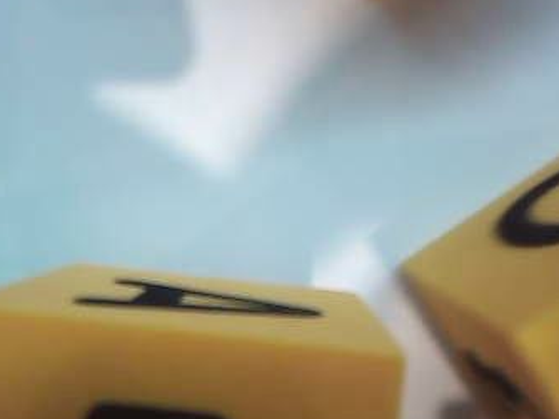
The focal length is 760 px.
- the depth at the surface at column 135, row 289 in metres? Digits only.
= 0.111
- The surface at column 134, row 284 nearer to the lens than the surface at column 474, row 42?
= Yes
- What depth does the camera see the surface at column 421, row 35 at in metres? Digits only.
= 0.146
- What depth would a depth sensor at the camera report for the surface at column 70, row 132 in metres? Digits only.
= 0.138
- If you measured straight from the surface at column 134, row 284 to the surface at column 433, row 359 with a ruler, what would you get in metres? Digits only.
= 0.067
